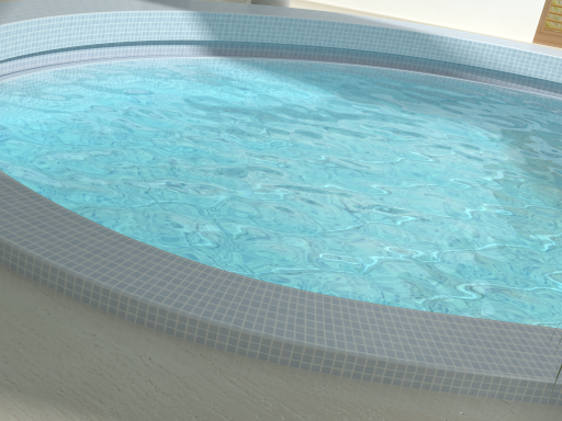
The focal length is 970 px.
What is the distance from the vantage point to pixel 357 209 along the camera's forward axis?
4.80m

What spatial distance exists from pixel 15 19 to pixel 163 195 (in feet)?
5.93

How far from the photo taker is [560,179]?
604cm

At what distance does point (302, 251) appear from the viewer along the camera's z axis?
4183 mm

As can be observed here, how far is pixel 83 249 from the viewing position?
298 cm

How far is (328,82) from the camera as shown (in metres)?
7.15

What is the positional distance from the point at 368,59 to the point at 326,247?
4002mm

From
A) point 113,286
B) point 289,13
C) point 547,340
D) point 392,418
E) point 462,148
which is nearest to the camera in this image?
point 392,418

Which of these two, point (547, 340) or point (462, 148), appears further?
point (462, 148)

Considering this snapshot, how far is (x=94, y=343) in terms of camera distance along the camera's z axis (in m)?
2.64

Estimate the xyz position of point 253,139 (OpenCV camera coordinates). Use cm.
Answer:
(-16, -40, 551)

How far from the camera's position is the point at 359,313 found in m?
2.97

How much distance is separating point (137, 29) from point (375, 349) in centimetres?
426

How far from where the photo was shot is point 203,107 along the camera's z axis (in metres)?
5.89

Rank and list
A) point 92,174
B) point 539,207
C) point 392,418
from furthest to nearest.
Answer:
1. point 539,207
2. point 92,174
3. point 392,418

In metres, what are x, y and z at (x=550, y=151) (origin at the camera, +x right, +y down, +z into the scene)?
(1.80, -0.39, 6.61)

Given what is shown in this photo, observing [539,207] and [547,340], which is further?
[539,207]

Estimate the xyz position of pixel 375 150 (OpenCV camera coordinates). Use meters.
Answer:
(0.56, -0.35, 5.80)

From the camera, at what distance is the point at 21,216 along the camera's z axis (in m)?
3.11

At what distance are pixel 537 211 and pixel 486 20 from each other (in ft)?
12.7

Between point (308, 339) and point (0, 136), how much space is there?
255cm

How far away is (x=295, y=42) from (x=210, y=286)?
190 inches

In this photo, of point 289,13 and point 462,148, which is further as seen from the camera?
point 289,13
